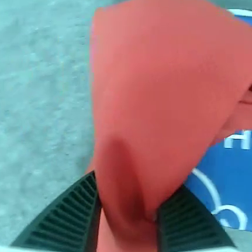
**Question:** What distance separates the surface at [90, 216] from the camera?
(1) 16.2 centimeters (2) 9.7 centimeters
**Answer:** 2

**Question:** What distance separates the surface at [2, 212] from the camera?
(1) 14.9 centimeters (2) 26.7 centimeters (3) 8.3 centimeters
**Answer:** 2

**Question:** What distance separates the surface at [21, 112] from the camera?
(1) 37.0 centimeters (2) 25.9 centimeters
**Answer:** 2

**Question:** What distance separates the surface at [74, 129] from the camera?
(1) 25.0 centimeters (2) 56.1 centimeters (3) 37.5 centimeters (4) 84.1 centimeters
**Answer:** 1

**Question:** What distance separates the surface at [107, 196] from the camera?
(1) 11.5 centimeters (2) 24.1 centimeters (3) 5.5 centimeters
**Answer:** 1

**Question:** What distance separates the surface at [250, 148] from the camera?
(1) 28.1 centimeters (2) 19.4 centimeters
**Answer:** 2

